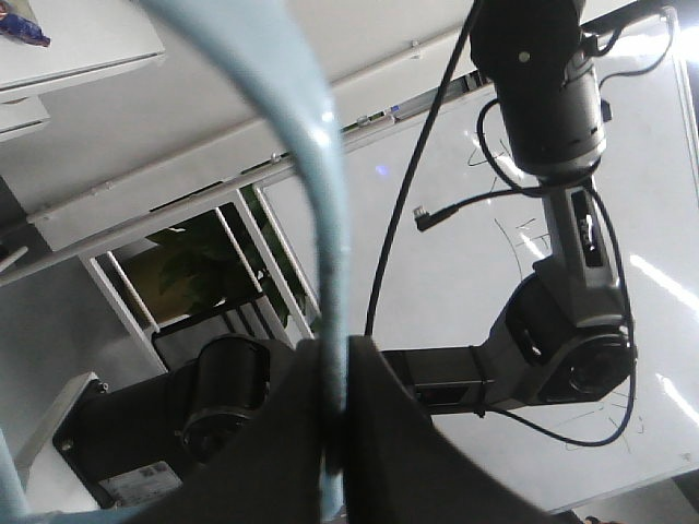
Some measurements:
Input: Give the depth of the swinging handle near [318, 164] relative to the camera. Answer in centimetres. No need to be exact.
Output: 9 centimetres.
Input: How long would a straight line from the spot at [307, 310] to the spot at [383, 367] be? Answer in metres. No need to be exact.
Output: approx 1.17 metres
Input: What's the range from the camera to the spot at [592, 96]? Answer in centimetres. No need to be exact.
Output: 34 centimetres.
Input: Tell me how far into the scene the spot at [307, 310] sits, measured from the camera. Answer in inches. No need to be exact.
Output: The camera is 50 inches from the spot at [307, 310].
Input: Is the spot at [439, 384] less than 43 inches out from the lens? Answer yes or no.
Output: Yes
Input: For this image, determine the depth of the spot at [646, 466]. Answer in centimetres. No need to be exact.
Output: That's 134 centimetres.
